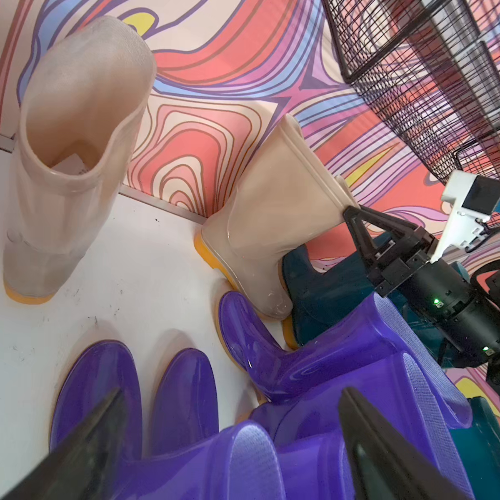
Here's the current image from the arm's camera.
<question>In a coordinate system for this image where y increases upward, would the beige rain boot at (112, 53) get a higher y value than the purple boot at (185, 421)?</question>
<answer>yes</answer>
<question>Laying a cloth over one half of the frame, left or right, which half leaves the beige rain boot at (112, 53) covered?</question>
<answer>left</answer>
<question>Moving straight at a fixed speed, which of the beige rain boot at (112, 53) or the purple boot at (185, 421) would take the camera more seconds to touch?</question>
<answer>the purple boot</answer>
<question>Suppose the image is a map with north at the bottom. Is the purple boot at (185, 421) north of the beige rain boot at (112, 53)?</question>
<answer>yes</answer>
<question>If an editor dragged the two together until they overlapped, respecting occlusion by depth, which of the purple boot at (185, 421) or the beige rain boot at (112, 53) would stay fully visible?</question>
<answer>the beige rain boot</answer>
